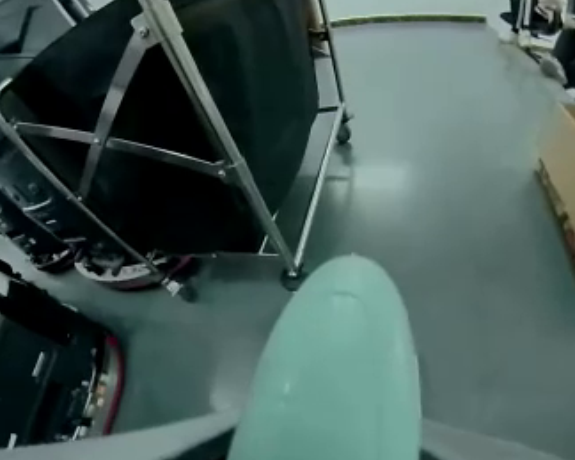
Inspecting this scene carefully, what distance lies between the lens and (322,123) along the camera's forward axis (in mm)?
1215

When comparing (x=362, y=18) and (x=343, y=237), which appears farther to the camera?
(x=362, y=18)

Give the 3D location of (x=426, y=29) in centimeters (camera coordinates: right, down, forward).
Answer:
(140.2, -216.8, 232.7)

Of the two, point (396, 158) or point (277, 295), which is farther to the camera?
point (396, 158)

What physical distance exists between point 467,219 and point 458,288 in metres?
0.269

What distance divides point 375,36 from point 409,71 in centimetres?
112.9

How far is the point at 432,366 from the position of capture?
55.0 cm

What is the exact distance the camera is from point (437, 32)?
221.1 cm

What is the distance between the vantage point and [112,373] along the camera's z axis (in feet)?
2.390

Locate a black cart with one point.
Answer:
[213,95]

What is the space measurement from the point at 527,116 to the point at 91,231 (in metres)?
2.016

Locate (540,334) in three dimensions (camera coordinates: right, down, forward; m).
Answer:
(0.660, 0.256, 0.494)

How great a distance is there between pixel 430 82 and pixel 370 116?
58.3cm

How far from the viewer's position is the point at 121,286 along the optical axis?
0.965 metres

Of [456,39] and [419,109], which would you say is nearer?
[419,109]

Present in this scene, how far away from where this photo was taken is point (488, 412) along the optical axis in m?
0.435

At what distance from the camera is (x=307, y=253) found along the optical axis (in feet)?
2.857

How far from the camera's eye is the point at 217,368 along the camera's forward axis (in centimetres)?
71.3
